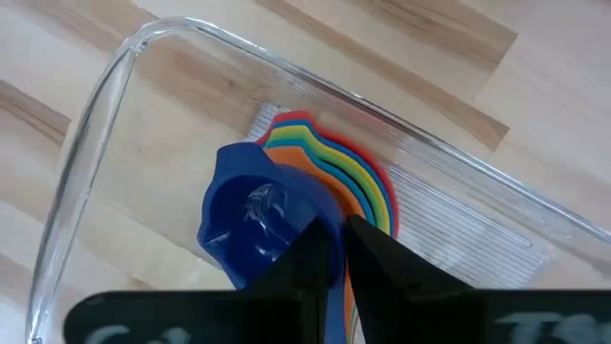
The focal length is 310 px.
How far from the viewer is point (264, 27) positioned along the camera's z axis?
179mm

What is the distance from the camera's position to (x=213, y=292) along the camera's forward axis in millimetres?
36

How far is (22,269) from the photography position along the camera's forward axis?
0.792 feet

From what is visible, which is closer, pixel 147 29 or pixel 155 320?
pixel 155 320

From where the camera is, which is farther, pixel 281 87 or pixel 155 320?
pixel 281 87

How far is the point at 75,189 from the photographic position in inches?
8.65

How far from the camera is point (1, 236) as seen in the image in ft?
0.780

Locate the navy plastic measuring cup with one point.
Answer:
(259, 225)

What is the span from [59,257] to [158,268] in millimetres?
83

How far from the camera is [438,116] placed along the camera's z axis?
176 millimetres

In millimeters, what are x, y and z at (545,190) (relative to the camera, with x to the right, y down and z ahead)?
(136, 9, 175)

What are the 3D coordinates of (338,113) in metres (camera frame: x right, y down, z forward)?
(0.018, -0.037, 0.183)

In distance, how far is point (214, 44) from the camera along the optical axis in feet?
0.609

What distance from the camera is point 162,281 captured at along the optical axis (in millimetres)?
224

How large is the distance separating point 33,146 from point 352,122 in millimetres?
225

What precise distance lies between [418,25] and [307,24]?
61 mm

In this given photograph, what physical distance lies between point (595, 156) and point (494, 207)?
0.189ft

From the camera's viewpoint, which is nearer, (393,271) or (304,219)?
(393,271)
